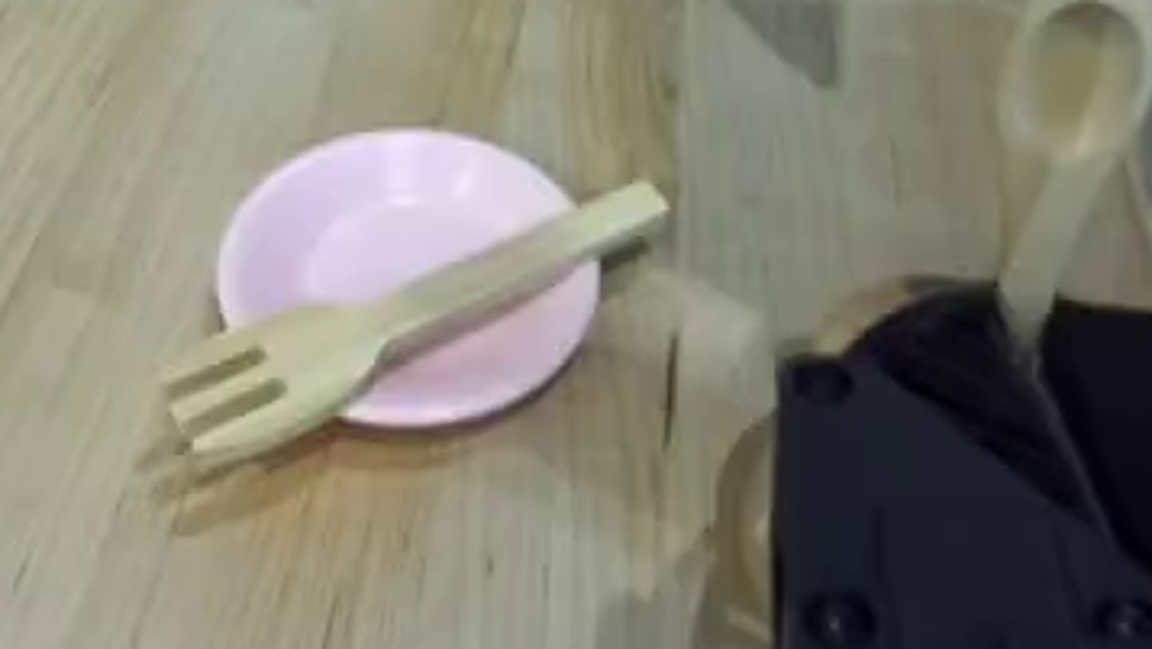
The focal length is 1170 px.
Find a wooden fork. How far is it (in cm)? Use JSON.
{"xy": [262, 385], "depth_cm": 22.2}
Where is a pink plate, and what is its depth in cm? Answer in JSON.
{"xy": [392, 201], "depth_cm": 27.1}
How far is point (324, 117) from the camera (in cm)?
29.0
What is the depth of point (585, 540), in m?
0.24
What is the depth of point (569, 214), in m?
0.27
